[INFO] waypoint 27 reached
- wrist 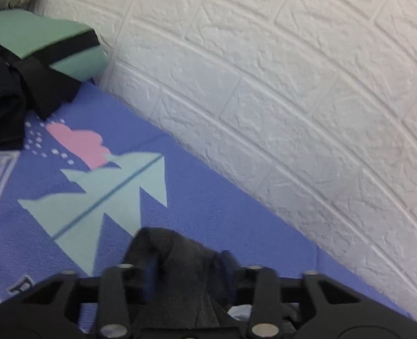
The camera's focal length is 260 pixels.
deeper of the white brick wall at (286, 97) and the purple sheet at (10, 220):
the white brick wall
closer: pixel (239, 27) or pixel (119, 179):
pixel (119, 179)
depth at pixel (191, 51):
0.311m
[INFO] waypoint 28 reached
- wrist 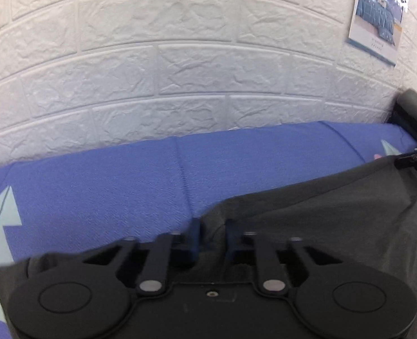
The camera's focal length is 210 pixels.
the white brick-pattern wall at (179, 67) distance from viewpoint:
0.234m
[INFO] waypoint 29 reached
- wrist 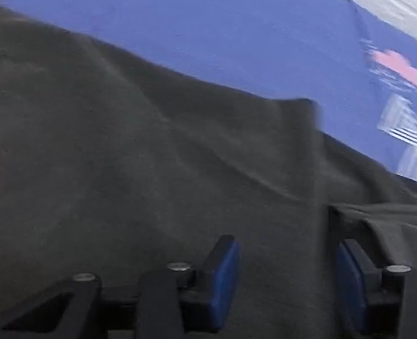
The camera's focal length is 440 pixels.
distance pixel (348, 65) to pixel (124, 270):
0.314m
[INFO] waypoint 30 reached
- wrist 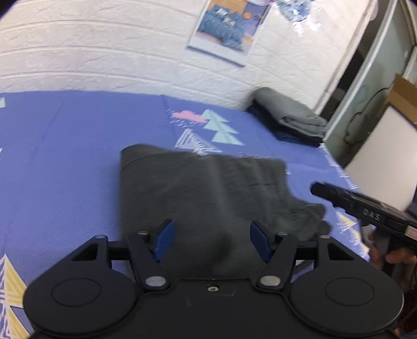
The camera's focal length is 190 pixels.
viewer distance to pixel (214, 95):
0.600m
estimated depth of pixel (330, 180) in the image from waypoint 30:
0.522m
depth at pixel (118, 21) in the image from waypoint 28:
0.172m
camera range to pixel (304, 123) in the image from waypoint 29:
0.262m
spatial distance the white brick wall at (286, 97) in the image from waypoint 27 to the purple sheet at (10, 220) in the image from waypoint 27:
0.303m
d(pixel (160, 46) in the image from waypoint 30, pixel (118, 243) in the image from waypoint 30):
0.517m
